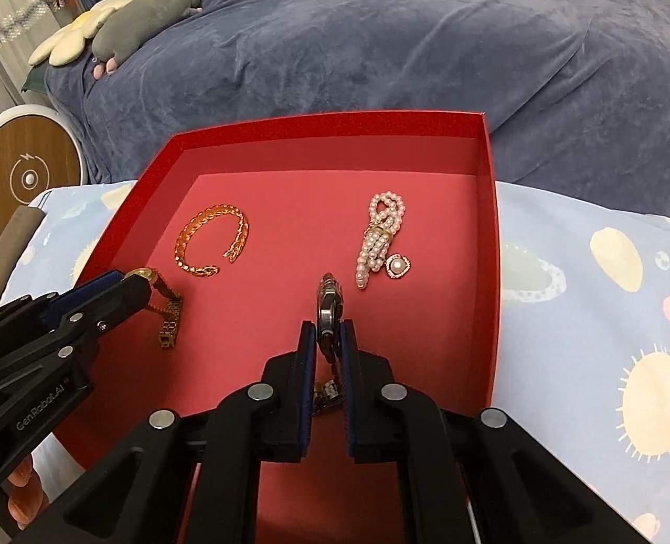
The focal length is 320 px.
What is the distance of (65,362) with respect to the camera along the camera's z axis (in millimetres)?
79

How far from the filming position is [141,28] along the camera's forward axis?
66.6 cm

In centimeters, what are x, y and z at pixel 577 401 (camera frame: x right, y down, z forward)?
(11.9, 6.7, 11.7)

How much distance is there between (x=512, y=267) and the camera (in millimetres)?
162

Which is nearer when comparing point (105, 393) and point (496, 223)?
point (496, 223)

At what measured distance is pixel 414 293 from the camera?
0.544 feet

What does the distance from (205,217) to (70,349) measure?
0.532 ft

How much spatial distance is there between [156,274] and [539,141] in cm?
62.3

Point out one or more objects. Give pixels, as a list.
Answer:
- pale blue cloth (631, 325)
- pearl bracelet (379, 238)

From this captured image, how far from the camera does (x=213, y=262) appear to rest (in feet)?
0.69

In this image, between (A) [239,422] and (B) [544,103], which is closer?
(A) [239,422]

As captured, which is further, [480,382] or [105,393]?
[105,393]

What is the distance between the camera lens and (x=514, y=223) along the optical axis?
174 mm

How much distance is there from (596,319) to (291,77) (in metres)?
0.63

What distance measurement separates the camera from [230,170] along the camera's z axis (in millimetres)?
251

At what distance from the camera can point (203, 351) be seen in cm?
17.9

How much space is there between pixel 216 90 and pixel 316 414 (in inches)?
28.45

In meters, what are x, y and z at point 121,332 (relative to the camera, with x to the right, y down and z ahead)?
(-0.156, 0.048, 0.199)
